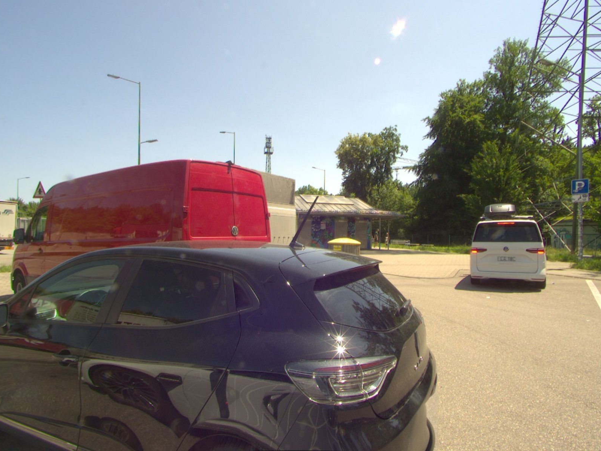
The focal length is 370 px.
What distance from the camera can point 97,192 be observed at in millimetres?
6232

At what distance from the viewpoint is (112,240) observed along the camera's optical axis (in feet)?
18.9

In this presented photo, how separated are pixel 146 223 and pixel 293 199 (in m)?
4.78

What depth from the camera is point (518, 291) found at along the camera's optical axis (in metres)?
9.92

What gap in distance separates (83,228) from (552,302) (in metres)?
9.67

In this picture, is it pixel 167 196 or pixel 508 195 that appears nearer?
pixel 167 196

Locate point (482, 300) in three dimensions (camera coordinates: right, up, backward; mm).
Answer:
(4176, -1642, -8483)

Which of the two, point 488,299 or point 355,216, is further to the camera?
point 355,216

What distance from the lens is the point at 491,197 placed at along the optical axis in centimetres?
3137

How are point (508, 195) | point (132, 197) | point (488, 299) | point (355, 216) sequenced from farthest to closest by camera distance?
point (508, 195) > point (355, 216) > point (488, 299) > point (132, 197)

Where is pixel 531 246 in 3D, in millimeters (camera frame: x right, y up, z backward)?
(6053, -538, -9744)

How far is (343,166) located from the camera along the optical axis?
64706mm

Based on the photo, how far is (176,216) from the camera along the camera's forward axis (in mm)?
4921

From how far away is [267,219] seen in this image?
245 inches

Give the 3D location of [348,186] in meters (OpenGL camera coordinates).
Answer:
(8.23, 6.40, -64.29)

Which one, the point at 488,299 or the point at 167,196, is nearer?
the point at 167,196

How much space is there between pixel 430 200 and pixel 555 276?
1631 inches

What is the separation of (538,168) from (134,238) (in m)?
55.2

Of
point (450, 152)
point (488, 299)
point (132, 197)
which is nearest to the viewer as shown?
point (132, 197)

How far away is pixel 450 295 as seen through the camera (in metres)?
9.15

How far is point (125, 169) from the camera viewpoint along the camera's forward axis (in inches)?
230

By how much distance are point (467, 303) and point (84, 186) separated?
804 cm

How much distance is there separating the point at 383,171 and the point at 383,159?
1901 millimetres
